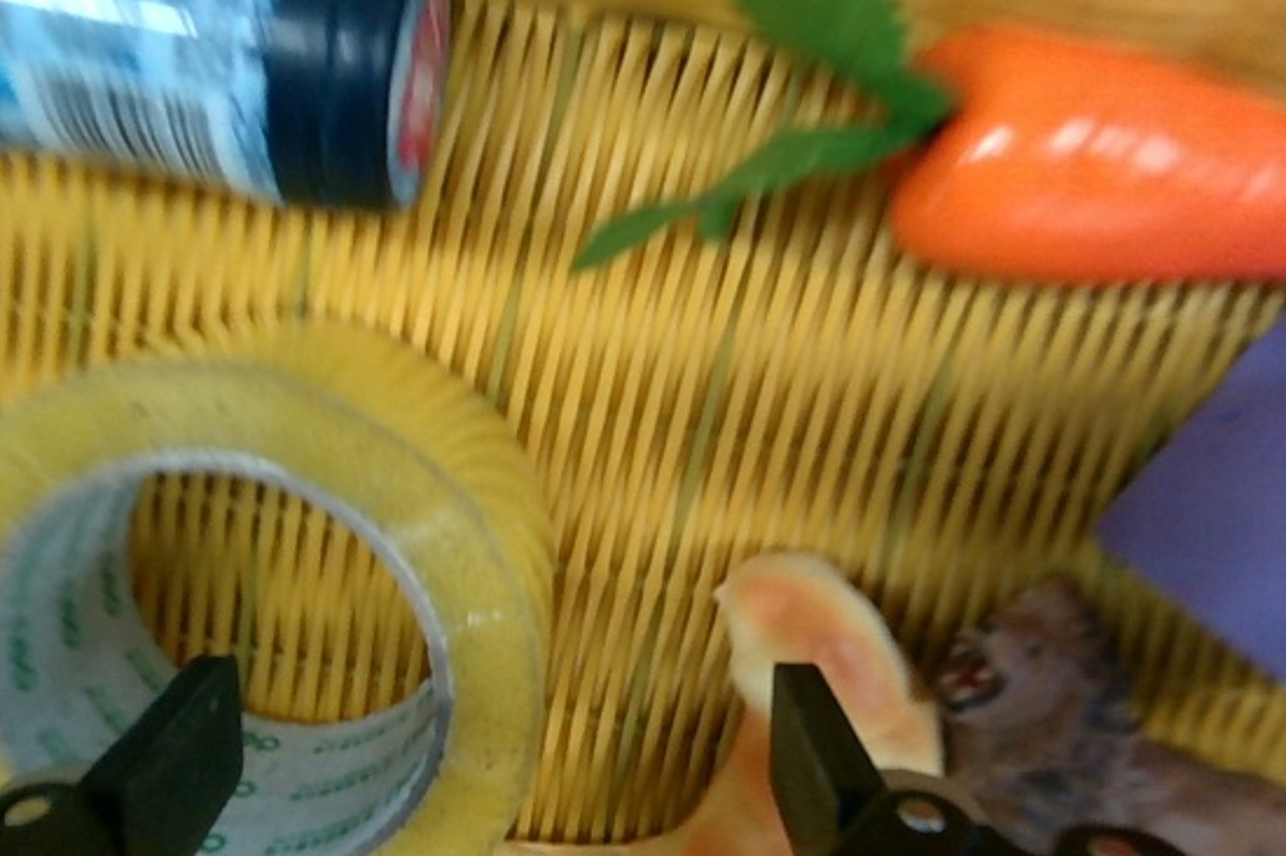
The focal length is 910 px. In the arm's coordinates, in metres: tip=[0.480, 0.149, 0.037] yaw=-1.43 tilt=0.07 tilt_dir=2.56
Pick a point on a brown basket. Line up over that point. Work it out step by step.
Brown basket: pixel (789, 387)
Spot straight below the gripper: (514, 683)
Offset right in the image: about 0.054 m
Offset up in the image: about 0.049 m
Image right, in the arm's axes = (cos(yaw), sin(yaw)) = (cos(-1.43), sin(-1.43)) = (0.140, -0.990)
Image up, in the arm's axes = (-sin(yaw), cos(yaw)) = (0.990, 0.140)
Move = offset right * image right + offset up * image up = 0.054 * (0.140, -0.990) + 0.049 * (0.990, 0.140) = (0.056, -0.047) m
New position = tip + move = (0.480, 0.149) + (0.056, -0.047) = (0.536, 0.102) m
Distance to move = sqrt(0.056^2 + (-0.047)^2) = 0.073 m
Already lined up (within 0.02 m)? 0.073 >= 0.02, so no
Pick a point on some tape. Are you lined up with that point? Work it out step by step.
Tape: pixel (19, 656)
Spot straight below the gripper: (514, 683)
Offset right in the image: about -0.088 m
Offset up in the image: about 0.007 m
Image right, in the arm's axes = (cos(yaw), sin(yaw)) = (cos(-1.43), sin(-1.43)) = (0.140, -0.990)
Image up, in the arm's axes = (-sin(yaw), cos(yaw)) = (0.990, 0.140)
Move = offset right * image right + offset up * image up = -0.088 * (0.140, -0.990) + 0.007 * (0.990, 0.140) = (-0.005, 0.088) m
New position = tip + move = (0.480, 0.149) + (-0.005, 0.088) = (0.475, 0.237) m
Distance to move = sqrt((-0.005)^2 + 0.088^2) = 0.088 m
Lined up (within 0.02 m)? 0.088 >= 0.02, so no
